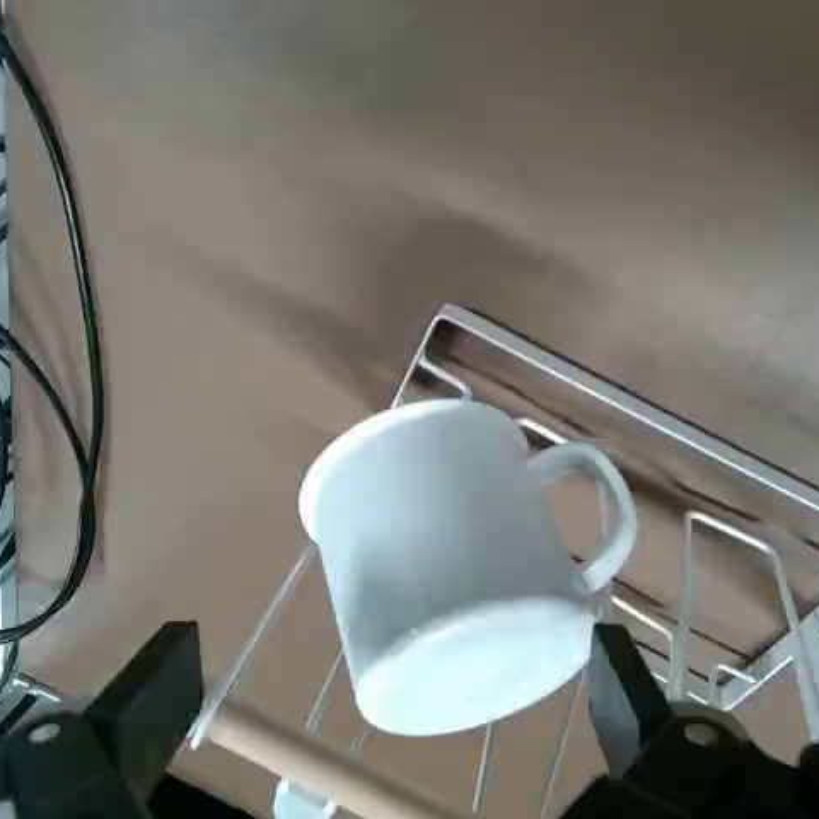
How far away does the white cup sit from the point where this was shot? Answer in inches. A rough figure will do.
6 inches
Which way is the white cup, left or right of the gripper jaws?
right
